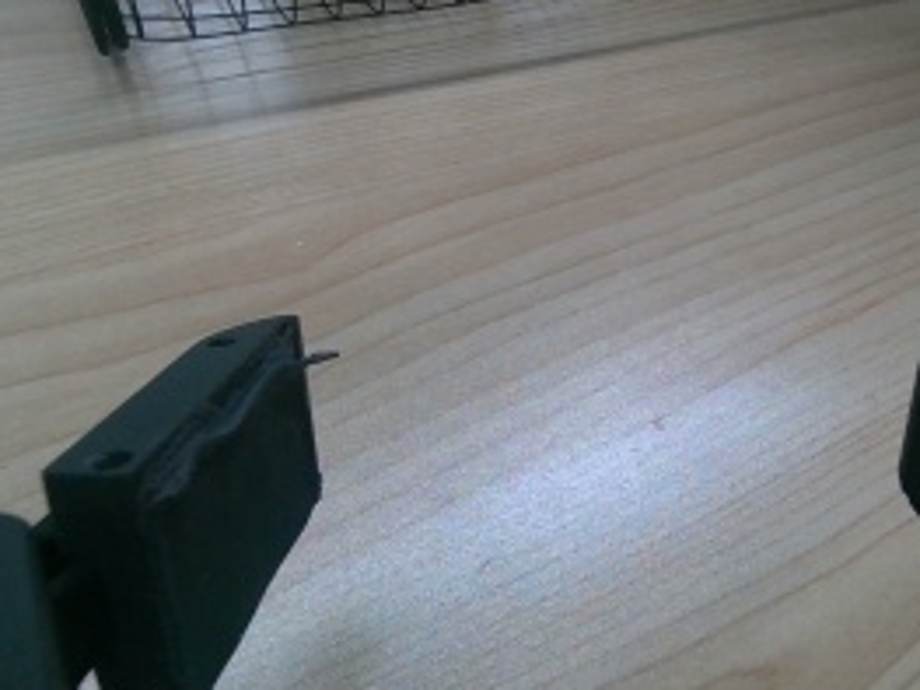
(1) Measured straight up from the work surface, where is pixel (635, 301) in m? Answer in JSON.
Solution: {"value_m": 0.000}
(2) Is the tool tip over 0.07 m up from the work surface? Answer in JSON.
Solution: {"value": false}
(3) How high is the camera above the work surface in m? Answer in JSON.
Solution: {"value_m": 0.140}
